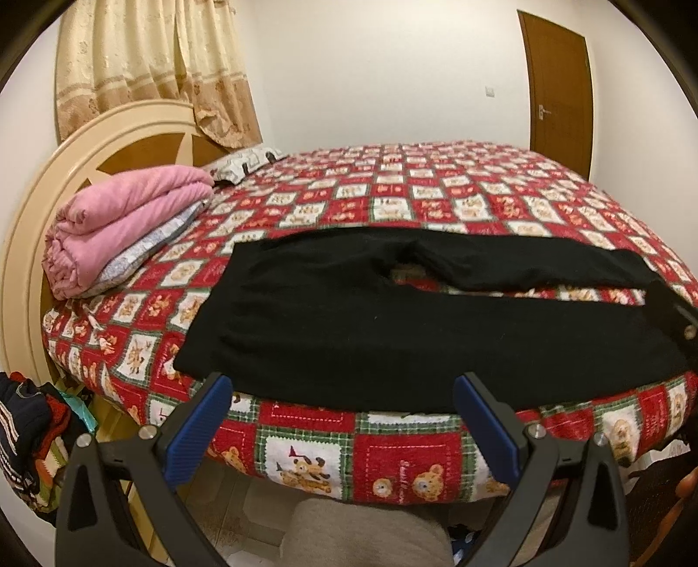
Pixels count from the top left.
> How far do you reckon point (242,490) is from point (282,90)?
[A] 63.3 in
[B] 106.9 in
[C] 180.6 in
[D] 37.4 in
B
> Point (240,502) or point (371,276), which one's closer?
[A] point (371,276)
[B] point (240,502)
A
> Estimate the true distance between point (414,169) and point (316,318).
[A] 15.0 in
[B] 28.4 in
B
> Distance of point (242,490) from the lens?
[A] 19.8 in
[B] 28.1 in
B
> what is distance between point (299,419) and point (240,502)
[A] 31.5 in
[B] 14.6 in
A
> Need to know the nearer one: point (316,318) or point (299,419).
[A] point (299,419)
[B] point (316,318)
A
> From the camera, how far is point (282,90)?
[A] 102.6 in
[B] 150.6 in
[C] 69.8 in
C
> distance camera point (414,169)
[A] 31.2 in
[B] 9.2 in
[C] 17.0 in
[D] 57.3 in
A
